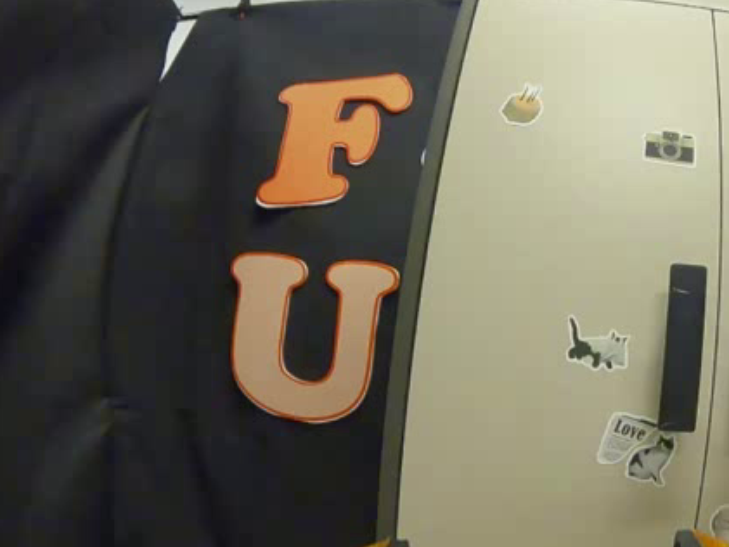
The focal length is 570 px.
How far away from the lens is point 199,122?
3.852 ft

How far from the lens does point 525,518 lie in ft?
1.380

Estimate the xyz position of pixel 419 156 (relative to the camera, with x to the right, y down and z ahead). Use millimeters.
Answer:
(99, -254, 1045)

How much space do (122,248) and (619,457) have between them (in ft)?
3.237

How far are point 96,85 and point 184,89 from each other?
0.264m

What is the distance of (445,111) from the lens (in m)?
0.532

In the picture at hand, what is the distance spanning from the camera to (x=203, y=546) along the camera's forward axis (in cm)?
106.1

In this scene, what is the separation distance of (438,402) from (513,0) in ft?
1.634

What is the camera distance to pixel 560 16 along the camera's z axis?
1.713 feet

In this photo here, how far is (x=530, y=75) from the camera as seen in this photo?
512 millimetres

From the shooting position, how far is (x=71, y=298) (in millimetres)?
944

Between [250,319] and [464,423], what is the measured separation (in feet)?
2.247

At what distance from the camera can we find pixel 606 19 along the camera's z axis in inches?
19.75

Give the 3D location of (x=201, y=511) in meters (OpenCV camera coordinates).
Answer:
(-0.391, 0.561, 1.076)

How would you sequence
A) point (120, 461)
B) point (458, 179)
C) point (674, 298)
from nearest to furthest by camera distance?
point (674, 298) < point (458, 179) < point (120, 461)

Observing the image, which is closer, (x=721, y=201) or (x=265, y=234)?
(x=721, y=201)

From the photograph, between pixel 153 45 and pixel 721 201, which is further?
pixel 153 45

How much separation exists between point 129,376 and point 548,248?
0.892 meters

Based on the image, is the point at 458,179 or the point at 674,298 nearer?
the point at 674,298

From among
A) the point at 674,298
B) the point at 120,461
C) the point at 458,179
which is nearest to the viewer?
the point at 674,298

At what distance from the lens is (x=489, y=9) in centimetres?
55.7

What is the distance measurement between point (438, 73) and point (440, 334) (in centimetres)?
80.9

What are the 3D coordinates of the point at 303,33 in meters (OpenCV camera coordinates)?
(-0.184, -0.641, 1.224)
